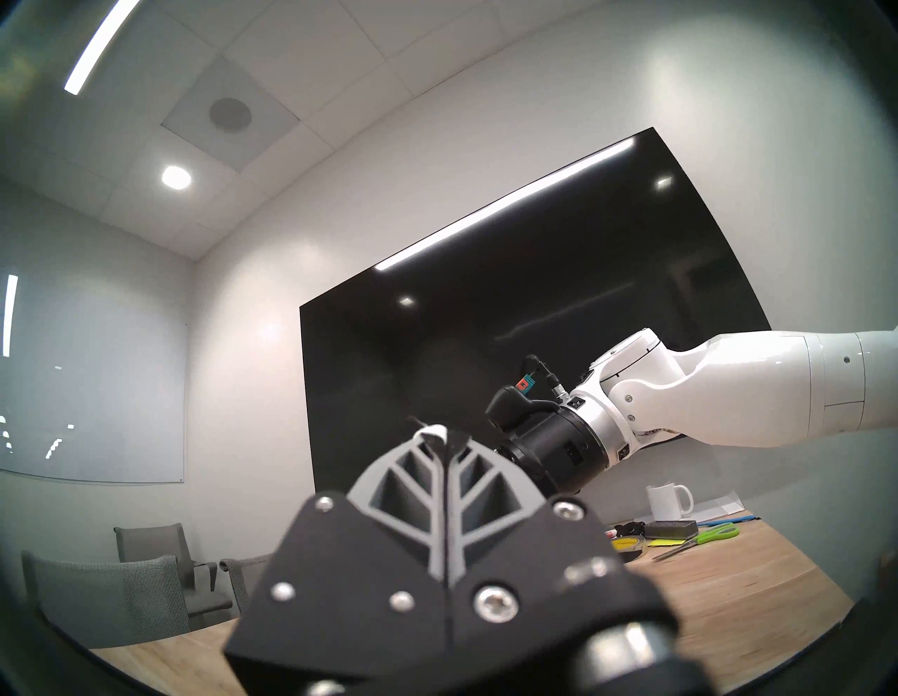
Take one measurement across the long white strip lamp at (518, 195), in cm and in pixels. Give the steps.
Physical span ~ 108.5 cm
Endpoints: (374, 267), (633, 139)
Apparent span = sqrt((633 - 374)**2 + (267 - 139)**2) = 289 px
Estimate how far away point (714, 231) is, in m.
0.875
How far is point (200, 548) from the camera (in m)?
1.881
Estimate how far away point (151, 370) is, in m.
2.122
